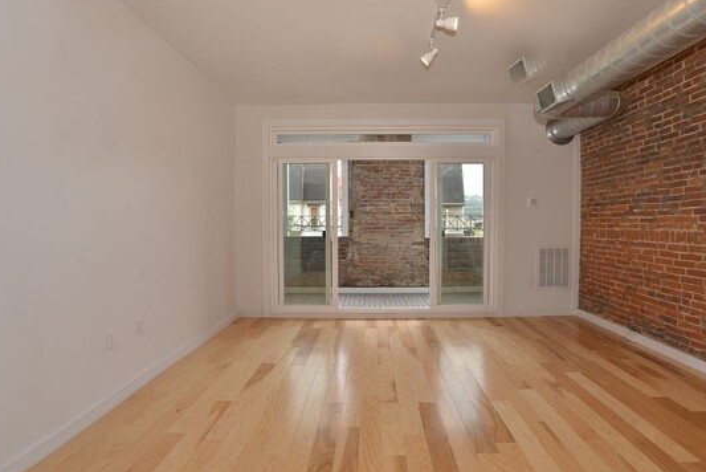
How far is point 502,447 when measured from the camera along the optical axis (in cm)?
216

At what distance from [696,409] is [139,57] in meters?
4.38

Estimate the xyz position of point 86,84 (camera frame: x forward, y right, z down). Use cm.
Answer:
(257, -156, -89)

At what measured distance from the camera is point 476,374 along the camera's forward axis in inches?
127

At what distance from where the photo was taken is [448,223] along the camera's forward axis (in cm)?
525

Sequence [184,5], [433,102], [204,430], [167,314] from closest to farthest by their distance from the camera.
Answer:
[204,430], [184,5], [167,314], [433,102]

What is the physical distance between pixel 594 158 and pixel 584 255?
114 centimetres

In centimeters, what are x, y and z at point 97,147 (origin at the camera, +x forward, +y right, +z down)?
(267, -156, -54)

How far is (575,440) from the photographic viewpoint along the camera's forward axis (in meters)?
2.20

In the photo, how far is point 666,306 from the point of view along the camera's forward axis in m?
3.54

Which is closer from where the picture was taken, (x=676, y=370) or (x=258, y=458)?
(x=258, y=458)

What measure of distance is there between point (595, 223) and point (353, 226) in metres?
3.90

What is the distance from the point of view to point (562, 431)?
90.5 inches

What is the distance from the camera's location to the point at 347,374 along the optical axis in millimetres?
3292

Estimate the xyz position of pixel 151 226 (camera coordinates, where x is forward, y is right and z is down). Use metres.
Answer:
(3.30, -1.52, -0.08)

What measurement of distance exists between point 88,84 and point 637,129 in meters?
4.47

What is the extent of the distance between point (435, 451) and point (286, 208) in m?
3.73

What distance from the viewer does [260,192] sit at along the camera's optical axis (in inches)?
208

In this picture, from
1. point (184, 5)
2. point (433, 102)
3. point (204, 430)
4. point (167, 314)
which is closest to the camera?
point (204, 430)

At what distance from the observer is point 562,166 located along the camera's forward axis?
5.08 m

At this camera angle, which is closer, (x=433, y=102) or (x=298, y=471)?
(x=298, y=471)

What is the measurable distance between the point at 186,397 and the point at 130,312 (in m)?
0.70

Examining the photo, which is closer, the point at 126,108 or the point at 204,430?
the point at 204,430
